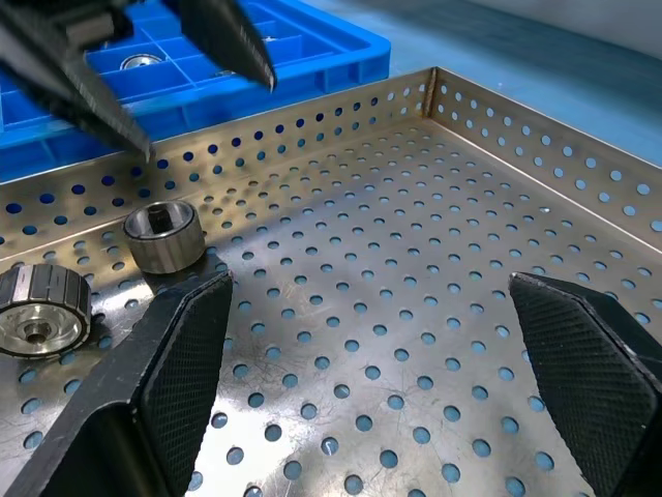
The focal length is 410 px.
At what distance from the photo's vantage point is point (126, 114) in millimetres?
118

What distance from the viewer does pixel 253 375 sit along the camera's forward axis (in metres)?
0.163

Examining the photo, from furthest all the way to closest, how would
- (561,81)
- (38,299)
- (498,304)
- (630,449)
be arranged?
1. (561,81)
2. (498,304)
3. (38,299)
4. (630,449)

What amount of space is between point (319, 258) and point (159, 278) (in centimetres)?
8.0

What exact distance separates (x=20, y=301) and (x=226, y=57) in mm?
119

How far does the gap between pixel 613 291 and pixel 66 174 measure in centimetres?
27.5

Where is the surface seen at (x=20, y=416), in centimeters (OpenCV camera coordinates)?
(-11.4, 6.2, 15.1)

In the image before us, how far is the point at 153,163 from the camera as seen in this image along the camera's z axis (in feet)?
0.736

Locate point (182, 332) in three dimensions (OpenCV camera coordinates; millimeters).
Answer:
(-25, 14, 71)

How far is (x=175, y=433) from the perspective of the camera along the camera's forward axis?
6.6 cm

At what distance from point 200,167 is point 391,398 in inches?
6.67

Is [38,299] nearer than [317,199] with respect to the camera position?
Yes

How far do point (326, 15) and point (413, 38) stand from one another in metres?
0.161

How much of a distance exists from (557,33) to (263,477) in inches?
21.08

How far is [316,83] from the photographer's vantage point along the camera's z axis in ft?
0.842

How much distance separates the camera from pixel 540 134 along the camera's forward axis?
245 millimetres

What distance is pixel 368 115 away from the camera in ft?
0.949

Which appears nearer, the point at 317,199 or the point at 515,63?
the point at 317,199

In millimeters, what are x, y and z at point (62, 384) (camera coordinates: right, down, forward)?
(-104, 53, 160)

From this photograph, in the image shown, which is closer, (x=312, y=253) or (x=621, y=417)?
(x=621, y=417)

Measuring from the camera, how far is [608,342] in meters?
0.068

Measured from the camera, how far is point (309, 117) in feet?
0.860

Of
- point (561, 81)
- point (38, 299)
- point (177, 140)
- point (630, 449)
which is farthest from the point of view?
point (561, 81)
